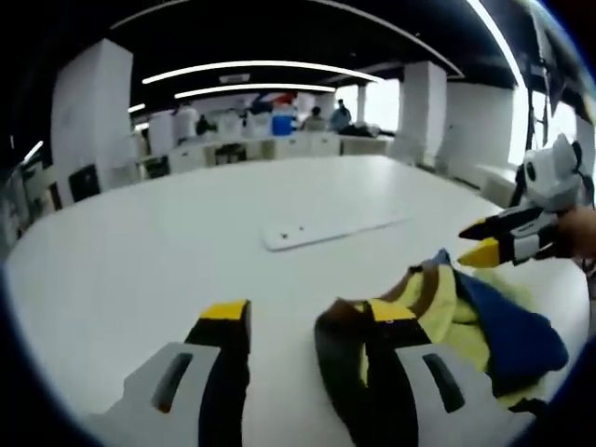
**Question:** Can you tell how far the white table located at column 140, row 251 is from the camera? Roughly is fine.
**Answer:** around 24 cm

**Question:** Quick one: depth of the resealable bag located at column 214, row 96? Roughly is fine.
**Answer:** not in view

